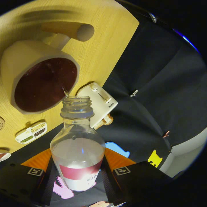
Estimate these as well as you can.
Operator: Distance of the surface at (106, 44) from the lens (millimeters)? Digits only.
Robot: 291
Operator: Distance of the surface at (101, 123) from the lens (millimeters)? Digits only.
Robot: 428
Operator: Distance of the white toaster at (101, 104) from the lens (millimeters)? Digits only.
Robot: 372
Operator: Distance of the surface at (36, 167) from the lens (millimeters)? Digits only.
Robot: 55
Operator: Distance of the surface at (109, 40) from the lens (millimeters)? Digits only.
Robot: 279
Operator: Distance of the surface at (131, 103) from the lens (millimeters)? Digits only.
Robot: 1099
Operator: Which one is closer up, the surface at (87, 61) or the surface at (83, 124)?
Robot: surface at (83, 124)
